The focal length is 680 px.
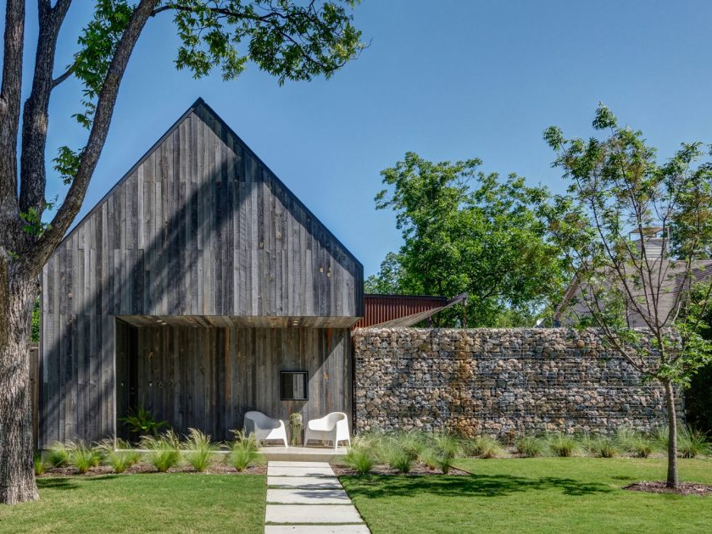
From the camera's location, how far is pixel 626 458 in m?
12.6

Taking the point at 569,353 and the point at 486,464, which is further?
the point at 569,353

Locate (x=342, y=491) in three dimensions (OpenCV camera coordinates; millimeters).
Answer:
(-188, 3011, 9157)

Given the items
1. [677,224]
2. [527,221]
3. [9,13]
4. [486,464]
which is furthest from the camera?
[527,221]

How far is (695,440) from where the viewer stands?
13.1m

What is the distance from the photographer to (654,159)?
9846 mm

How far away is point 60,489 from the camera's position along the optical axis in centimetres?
883

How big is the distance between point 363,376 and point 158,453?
4742 mm

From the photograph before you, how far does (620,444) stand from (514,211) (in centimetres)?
1614

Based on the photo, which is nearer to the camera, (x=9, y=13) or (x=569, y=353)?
(x=9, y=13)

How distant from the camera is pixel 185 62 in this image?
1067 centimetres

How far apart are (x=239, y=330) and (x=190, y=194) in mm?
3388

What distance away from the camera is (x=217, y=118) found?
12.3 meters

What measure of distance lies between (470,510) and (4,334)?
5.75 m

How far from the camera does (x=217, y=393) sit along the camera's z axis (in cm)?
1387

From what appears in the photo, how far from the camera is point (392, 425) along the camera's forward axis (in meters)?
13.9

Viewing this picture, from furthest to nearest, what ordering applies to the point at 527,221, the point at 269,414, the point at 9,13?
the point at 527,221, the point at 269,414, the point at 9,13

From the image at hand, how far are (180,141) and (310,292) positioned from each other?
11.7 feet

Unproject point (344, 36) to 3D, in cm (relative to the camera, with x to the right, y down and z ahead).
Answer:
(-18, -366, 1080)

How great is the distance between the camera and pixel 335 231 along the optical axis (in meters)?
12.0

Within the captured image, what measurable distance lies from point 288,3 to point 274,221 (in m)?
3.58

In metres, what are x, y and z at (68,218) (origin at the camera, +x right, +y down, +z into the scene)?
(-3.37, -0.57, 7.99)

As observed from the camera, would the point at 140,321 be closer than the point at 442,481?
No
